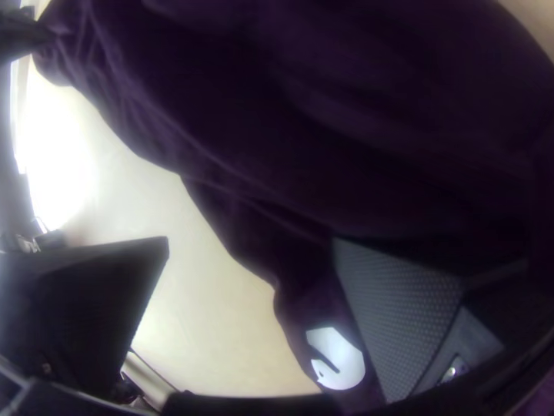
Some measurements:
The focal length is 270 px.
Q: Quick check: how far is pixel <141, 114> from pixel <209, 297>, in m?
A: Around 0.141 m.
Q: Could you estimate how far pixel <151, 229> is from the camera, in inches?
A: 7.8 in or so.
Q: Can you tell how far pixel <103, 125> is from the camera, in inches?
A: Maybe 7.6 in.
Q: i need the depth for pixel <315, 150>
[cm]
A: Pixel <315, 150> sits about 9.1 cm away.
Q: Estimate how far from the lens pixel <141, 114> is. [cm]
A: 12.1 cm, roughly.
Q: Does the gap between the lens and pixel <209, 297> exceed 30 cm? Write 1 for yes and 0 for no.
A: 0
